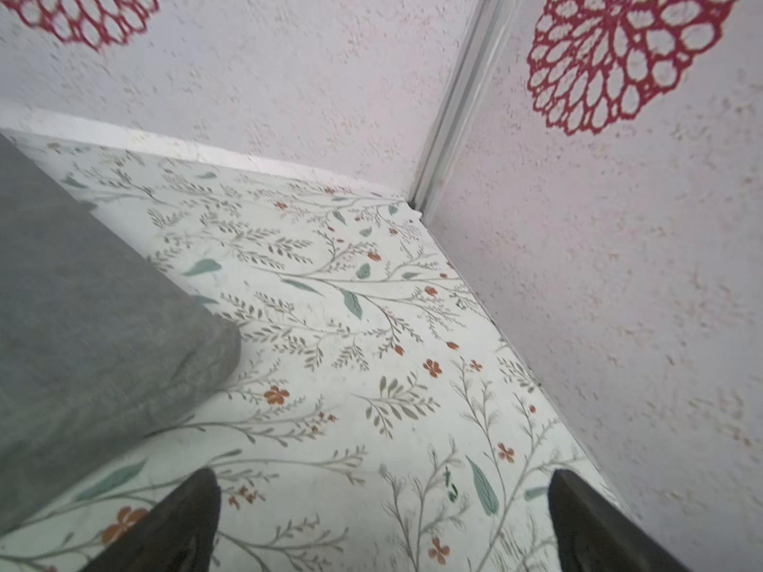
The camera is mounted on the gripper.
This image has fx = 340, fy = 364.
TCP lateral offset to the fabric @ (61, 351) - left 6.1 in
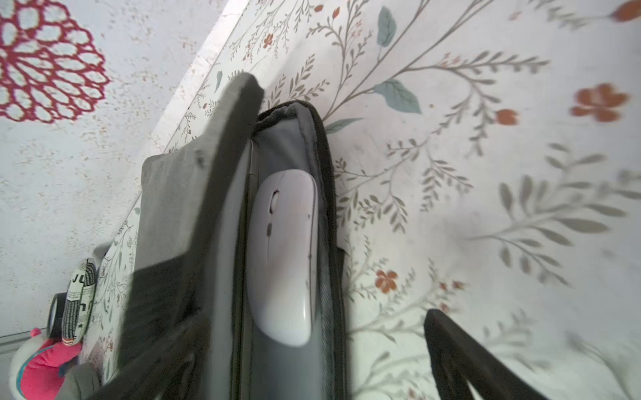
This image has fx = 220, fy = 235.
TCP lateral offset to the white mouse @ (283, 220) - left 1.0 in
